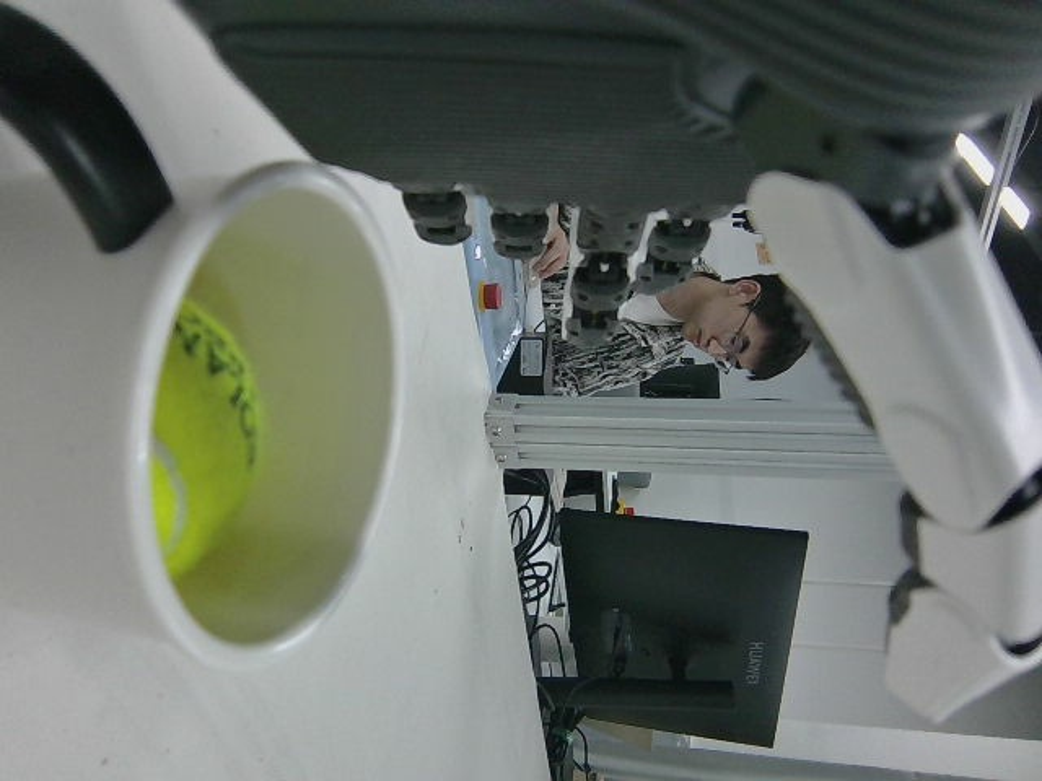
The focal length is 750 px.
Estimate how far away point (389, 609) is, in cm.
45.9
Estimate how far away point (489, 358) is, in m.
0.791
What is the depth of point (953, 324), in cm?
10.9
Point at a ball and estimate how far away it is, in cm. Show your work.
Location: (196, 438)
Endpoints: (199, 561), (212, 317)
Size in pixels = √((212 − 199)² + (561 − 317)²) = 244 px
Physical size ≈ 6.3 cm
Distance = focal length × physical size ÷ size in pixels = 750 × 6.3 ÷ 244 = 19.4 cm
